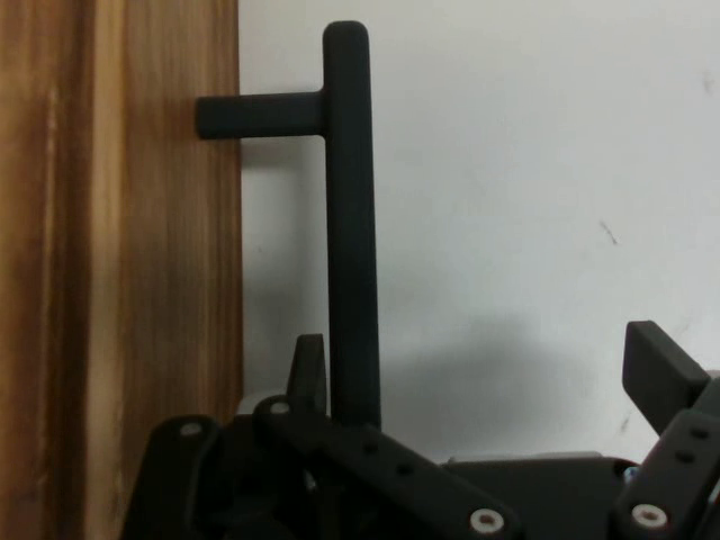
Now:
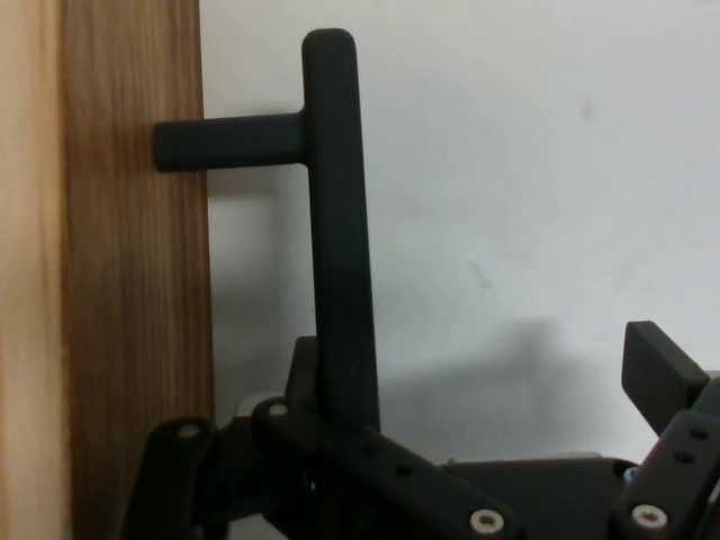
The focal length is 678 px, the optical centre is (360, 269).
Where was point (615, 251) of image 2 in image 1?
out of view
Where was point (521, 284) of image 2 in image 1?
[651, 241]
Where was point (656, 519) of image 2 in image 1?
on the gripper
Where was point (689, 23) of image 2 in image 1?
out of view
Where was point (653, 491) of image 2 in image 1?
on the gripper
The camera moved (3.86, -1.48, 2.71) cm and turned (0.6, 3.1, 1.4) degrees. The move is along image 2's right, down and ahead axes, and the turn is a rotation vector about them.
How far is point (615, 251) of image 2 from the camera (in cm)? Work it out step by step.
In image 1: out of view, so can't triangulate
Depth by eye ≈ 23.3 cm
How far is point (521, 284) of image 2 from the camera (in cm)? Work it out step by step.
In image 1: (651, 241)
Lens distortion: small
Corrected for the turn = (651, 241) rotated by (-0.6, -3.1, -1.4) degrees = (608, 242)
Parallax in x = 608 - 521 = 87 px
Pixels from centre = 608 - 360 = 248 px
Depth = (focal length * move right - pixels from centre * move ahead) / parallax = (678 * 3.86 - 248 * 2.71) / 87 = (2617.08 - 672.08) / 87 = 1945 / 87 = 22.4 cm
